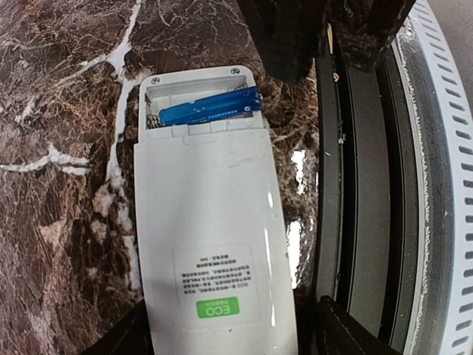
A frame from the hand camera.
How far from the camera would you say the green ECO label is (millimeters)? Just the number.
81
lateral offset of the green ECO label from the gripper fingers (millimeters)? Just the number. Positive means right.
-5
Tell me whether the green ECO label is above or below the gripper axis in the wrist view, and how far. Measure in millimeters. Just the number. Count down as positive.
-13
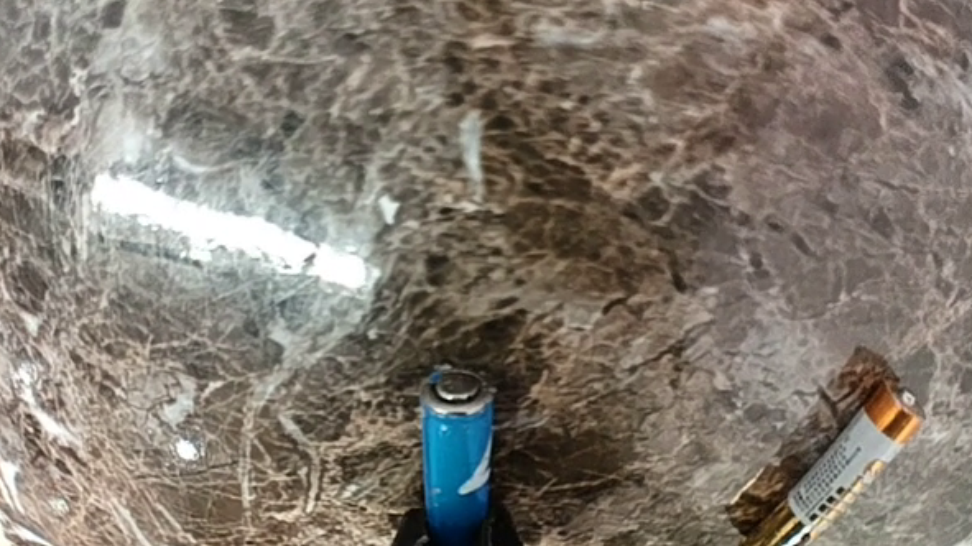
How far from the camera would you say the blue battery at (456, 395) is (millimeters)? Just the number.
75
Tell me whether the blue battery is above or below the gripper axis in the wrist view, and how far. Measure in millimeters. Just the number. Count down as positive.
-36
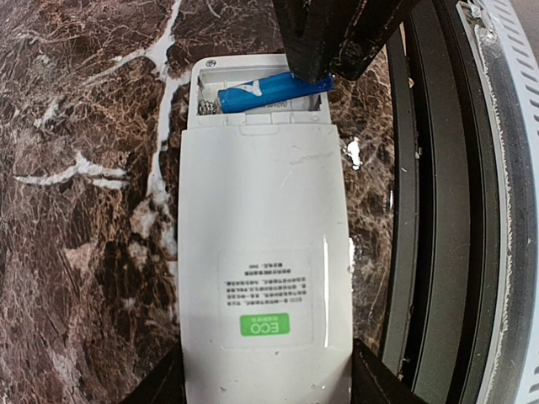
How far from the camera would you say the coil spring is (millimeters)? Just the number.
103
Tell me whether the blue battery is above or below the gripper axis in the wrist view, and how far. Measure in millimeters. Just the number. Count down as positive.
-85
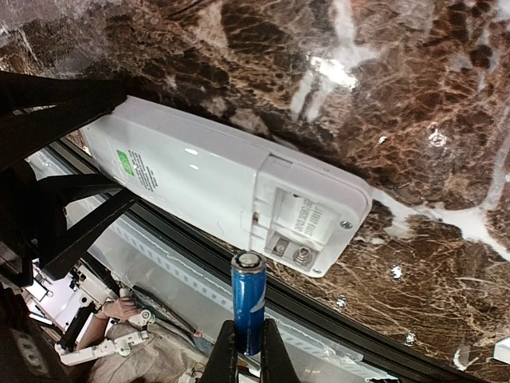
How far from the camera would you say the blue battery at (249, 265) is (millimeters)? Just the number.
75
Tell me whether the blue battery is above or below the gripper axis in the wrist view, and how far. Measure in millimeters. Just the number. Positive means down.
-36
